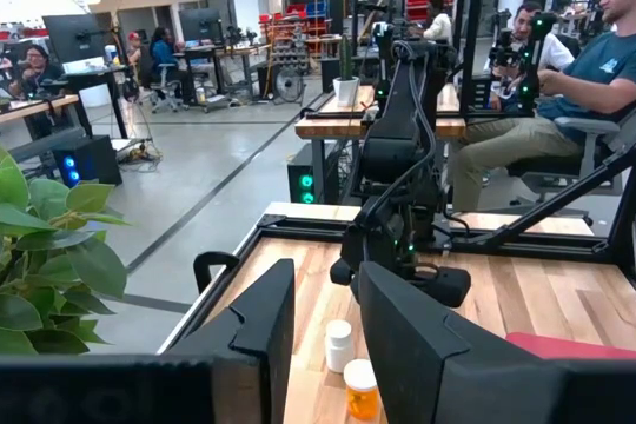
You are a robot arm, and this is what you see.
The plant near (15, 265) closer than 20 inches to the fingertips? Yes
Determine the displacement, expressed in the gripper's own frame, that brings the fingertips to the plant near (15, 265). Left by 6.4 inches, down by 1.6 inches, forward by 3.3 inches
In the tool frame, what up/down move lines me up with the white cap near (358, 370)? Down by 11.6 inches
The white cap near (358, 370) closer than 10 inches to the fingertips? No
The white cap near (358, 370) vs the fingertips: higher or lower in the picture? Lower
